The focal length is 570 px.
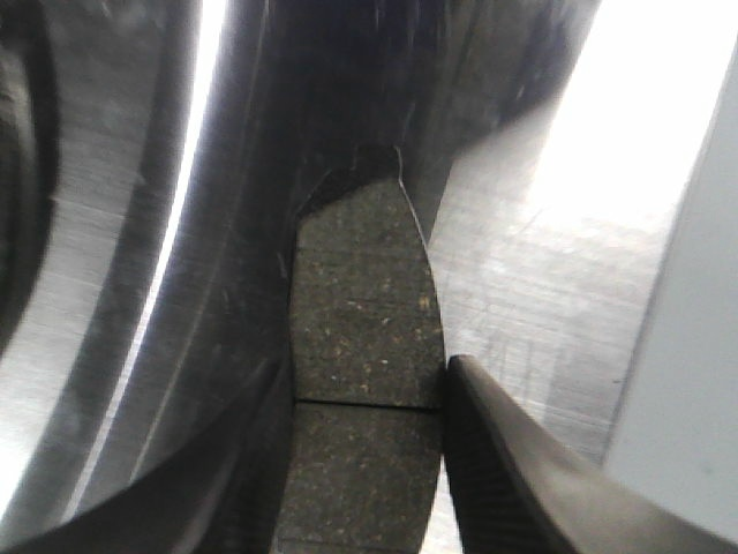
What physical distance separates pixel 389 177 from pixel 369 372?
0.046 meters

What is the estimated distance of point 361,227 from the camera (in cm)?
13.2

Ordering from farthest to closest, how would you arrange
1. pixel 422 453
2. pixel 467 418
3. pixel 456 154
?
pixel 456 154 → pixel 422 453 → pixel 467 418

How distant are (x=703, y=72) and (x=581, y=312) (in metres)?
0.077

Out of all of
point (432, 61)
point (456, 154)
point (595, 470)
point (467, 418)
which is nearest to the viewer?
point (595, 470)

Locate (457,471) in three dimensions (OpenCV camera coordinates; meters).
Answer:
(0.017, 0.040, 0.107)

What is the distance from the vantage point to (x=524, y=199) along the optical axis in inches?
6.01

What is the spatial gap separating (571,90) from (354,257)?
0.099 m

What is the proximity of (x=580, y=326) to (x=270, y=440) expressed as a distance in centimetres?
9.9

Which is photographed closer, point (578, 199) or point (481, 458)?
point (481, 458)

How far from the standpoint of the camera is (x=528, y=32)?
183 mm

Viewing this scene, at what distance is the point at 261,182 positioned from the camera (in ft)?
0.497

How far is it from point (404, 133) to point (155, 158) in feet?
0.216

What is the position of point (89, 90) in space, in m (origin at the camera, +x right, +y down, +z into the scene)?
(-0.072, -0.043, 0.150)

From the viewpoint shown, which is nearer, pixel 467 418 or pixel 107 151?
pixel 467 418

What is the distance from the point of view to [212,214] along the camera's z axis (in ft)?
0.501

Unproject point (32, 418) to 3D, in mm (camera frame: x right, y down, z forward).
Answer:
(-92, 45, 160)

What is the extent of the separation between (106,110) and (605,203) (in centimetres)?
13.3

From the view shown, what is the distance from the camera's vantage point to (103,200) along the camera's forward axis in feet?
0.509

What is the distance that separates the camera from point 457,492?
0.108 metres

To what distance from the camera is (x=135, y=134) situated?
151mm

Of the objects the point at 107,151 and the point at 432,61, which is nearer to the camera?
the point at 107,151

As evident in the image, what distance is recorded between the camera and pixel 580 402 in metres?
0.160
